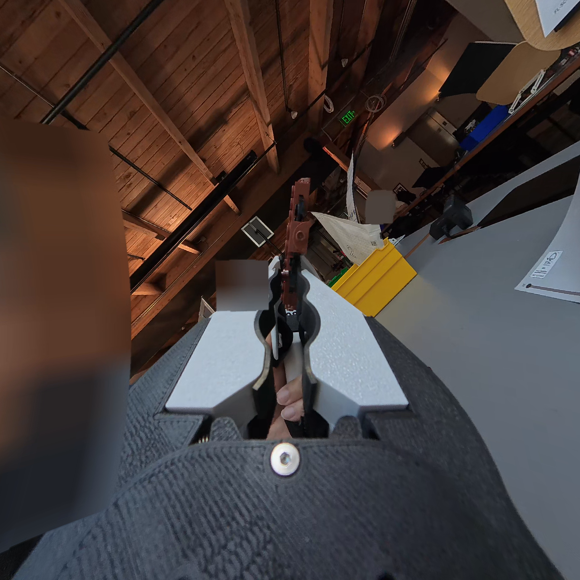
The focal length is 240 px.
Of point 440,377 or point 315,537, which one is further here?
point 440,377

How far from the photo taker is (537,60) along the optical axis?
1.332 meters

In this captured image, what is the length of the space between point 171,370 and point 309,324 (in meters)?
0.053

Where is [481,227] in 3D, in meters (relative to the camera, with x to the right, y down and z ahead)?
(0.353, -0.115, 0.449)

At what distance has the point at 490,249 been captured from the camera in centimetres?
34.3

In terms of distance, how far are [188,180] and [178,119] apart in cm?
98.6

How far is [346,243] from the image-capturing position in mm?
632

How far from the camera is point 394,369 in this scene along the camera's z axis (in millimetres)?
74

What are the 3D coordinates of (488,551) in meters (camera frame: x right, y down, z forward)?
(0.032, 0.042, 0.039)

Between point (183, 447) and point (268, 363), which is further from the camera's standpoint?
point (268, 363)

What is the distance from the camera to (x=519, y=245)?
291 millimetres

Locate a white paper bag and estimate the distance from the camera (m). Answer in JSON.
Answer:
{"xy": [348, 239], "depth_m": 0.601}

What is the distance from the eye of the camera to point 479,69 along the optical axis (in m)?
1.429

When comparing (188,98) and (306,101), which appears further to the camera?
(306,101)

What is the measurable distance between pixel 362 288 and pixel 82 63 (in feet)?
9.612

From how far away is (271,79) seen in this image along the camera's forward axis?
3587 mm

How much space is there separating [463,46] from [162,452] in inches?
289.72

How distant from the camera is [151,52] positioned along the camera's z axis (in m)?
2.243

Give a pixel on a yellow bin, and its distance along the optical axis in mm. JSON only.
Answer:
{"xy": [377, 278], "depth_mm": 524}
